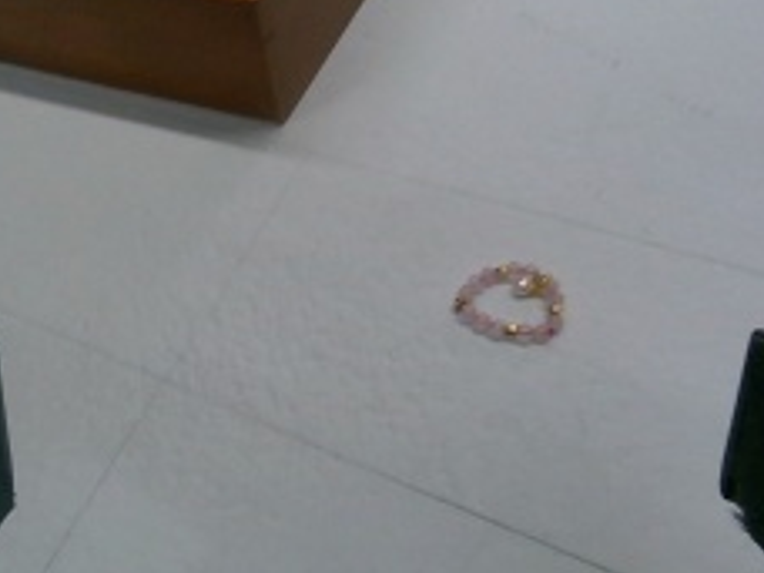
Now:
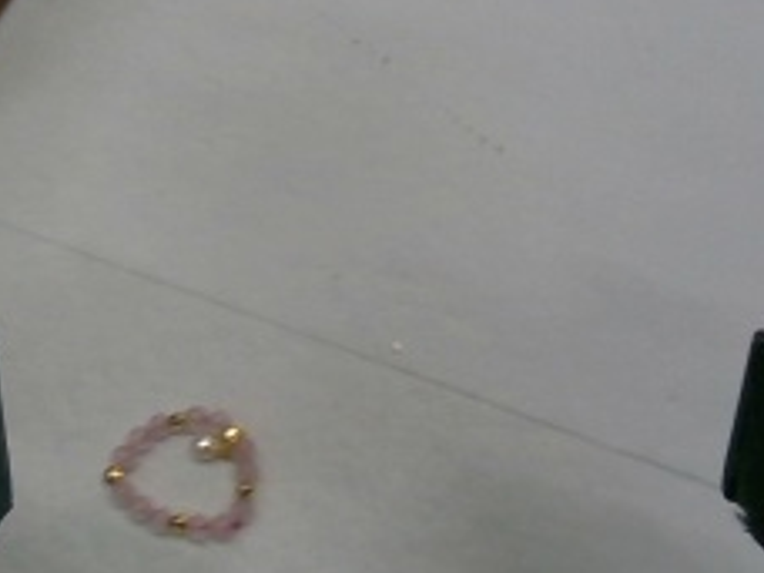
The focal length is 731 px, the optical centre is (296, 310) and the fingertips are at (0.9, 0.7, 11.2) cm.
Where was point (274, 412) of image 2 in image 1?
[566, 268]
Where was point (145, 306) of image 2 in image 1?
[466, 208]
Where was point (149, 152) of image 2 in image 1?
[452, 120]
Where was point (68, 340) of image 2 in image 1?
[413, 228]
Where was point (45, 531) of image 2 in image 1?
[413, 339]
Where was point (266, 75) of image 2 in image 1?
[530, 75]
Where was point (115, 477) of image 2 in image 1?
[461, 304]
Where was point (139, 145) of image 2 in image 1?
[445, 117]
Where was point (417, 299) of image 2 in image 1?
[660, 202]
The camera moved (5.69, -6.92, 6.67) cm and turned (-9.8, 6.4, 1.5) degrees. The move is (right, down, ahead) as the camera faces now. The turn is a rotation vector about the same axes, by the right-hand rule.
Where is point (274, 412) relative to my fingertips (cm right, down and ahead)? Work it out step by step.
In image 1: (566, 268)
Lens distortion: small
Without the rotation = (566, 268) rotated by (9.8, -6.4, -1.5) degrees = (479, 138)
Parallax in y = 138 - 412 = -274 px
Pixels from centre = 138 - 310 = -172 px
Depth = (focal length × move down - pixels from centre × move ahead) / parallax = (731 × (-6.92) - (-172) × 6.67) / (-274) = (-5058.52 - (-1147.24)) / (-274) = -3911.28 / (-274) = 14.3 cm
Right of the camera = (x - centre x) × depth / focal length = (274 - 296) × 14.3 / 731 = -0.4 cm
Down from the camera = (y - centre y) × depth / focal length = (412 - 310) × 14.3 / 731 = 2.0 cm
Offset = (right, down, depth) - fingertips = (-0.4, 2.0, 14.3) - (0.9, 0.7, 11.2) = (-1.3, 1.3, 3.1) cm
Between the fingers? no
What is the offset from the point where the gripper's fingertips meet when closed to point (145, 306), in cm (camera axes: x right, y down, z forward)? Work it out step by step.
In image 1: (466, 208)
Lens distortion: small
Without the rotation = (466, 208) rotated by (9.8, -6.4, -1.5) degrees = (382, 76)
Parallax in x = 382 - 145 = 237 px
Pixels from centre = 382 - 296 = 86 px
Depth = (focal length × move right - pixels from centre × move ahead) / parallax = (731 × 5.69 - 86 × 6.67) / 237 = (4159.39 - 573.62) / 237 = 3585.77 / 237 = 15.1 cm
Right of the camera = (x - centre x) × depth / focal length = (145 - 296) × 15.1 / 731 = -3.1 cm
Down from the camera = (y - centre y) × depth / focal length = (306 - 310) × 15.1 / 731 = -0.1 cm
Offset = (right, down, depth) - fingertips = (-3.1, -0.1, 15.1) - (0.9, 0.7, 11.2) = (-4.0, -0.8, 3.9) cm
Between the fingers? no
